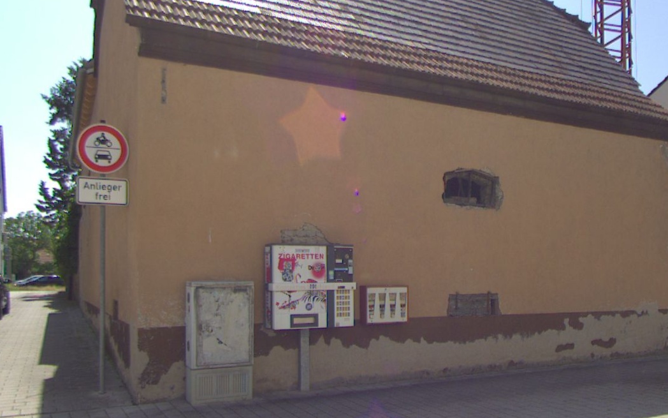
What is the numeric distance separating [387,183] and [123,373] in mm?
4338

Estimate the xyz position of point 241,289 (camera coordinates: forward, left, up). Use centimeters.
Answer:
(763, 111, -94)

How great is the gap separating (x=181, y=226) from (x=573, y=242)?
6650 millimetres

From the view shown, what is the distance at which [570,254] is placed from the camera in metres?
10.5

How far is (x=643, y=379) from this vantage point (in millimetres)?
8236

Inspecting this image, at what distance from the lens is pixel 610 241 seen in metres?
11.0

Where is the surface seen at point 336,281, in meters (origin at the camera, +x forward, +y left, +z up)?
(8.10, -0.04, -0.90)

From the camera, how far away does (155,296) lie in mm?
7623

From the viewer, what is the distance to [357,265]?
8.71 metres

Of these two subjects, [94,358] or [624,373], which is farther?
[94,358]

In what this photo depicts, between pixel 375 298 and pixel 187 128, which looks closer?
pixel 187 128

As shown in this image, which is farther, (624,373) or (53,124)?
(53,124)

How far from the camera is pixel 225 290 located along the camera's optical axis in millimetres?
7549

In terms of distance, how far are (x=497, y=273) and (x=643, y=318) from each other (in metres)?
3.64

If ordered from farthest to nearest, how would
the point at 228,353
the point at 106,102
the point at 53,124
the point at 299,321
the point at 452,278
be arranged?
1. the point at 53,124
2. the point at 106,102
3. the point at 452,278
4. the point at 299,321
5. the point at 228,353

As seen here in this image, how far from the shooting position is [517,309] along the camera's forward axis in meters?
9.93

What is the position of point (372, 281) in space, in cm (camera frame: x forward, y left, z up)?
(857, -54, -96)

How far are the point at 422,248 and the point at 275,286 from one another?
99.8 inches

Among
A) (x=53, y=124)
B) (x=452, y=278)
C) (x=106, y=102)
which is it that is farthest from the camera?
(x=53, y=124)

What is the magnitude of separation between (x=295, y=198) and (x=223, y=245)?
1.15 meters

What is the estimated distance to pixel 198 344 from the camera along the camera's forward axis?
7.37 meters

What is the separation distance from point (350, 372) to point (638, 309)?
19.9ft

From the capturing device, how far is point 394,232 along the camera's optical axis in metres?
8.99
